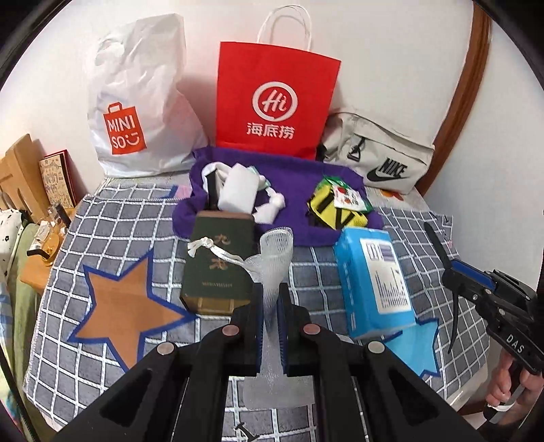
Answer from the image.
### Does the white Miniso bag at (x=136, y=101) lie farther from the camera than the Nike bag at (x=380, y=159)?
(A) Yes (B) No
(B) No

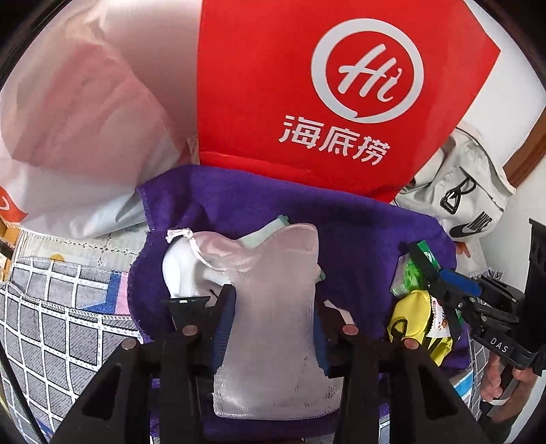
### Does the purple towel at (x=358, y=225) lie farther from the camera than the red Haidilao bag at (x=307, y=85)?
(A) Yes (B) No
(A) Yes

